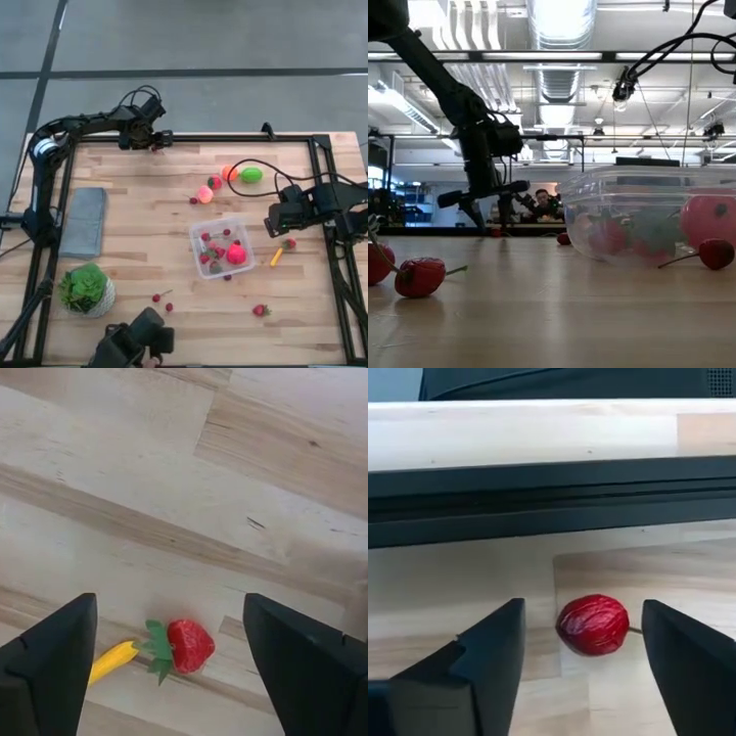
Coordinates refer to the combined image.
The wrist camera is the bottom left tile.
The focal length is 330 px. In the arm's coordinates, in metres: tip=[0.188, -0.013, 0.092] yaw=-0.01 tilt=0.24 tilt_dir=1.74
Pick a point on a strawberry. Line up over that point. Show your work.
Strawberry: at (187, 644)
Going straight down, the gripper lands at: (172, 560)
Error right in the picture ≈ 0.009 m
Error up in the picture ≈ -0.046 m
Picture right, in the arm's axes = (cos(yaw), sin(yaw)) = (cos(-0.01), sin(-0.01)) = (1.000, -0.010)
Picture up, in the arm's axes = (-sin(yaw), cos(yaw)) = (0.010, 1.000)
Move = error right × picture right + error up × picture up = 0.009 × (1.000, -0.010) + (-0.046) × (0.010, 1.000) = (0.009, -0.046) m
Target = tip + move = (0.188, -0.013) + (0.009, -0.046) = (0.197, -0.059) m
Length of the move = √(0.009² + (-0.046)²) = 0.047 m
Lined up already (within 0.02 m)? 0.047 ≥ 0.02, so no
